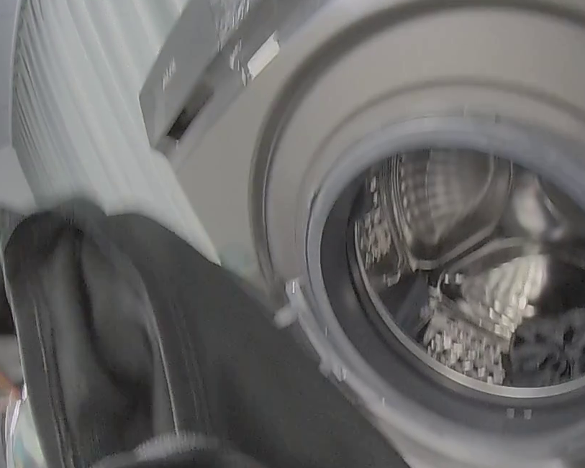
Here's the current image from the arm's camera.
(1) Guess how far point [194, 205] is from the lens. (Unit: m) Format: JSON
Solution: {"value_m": 0.490}
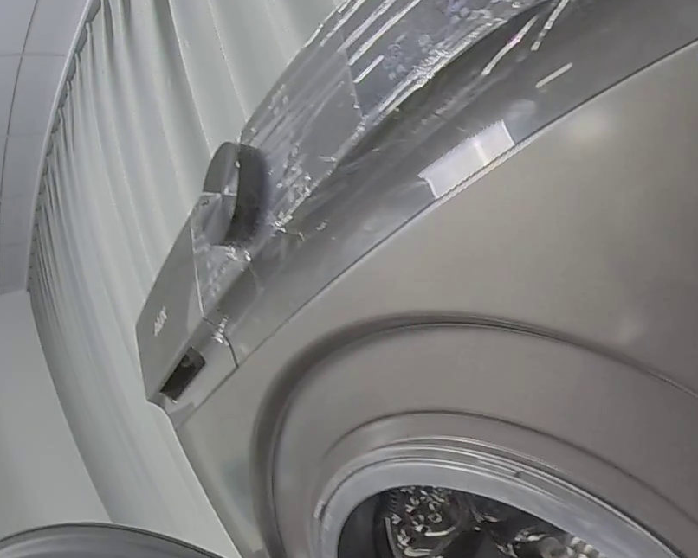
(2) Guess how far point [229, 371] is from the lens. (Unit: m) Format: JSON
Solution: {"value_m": 0.331}
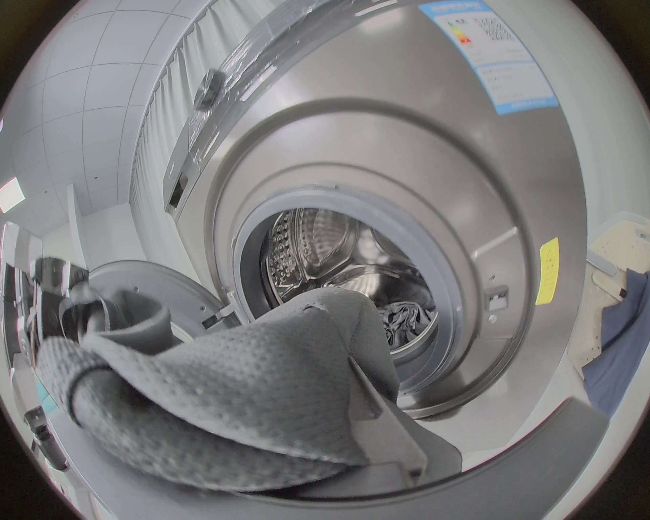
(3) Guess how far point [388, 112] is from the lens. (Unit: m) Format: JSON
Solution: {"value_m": 0.099}
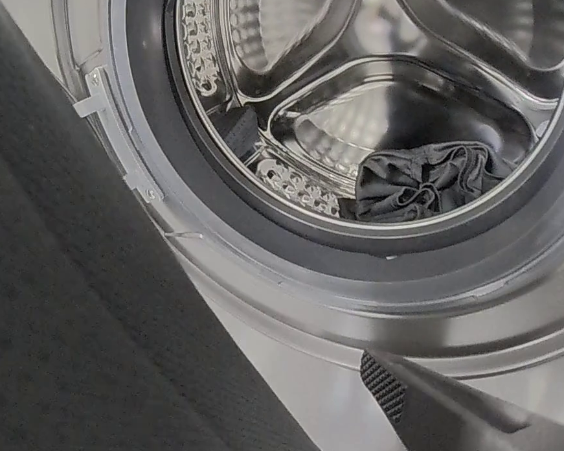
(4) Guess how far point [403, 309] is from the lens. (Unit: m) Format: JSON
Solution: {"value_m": 0.229}
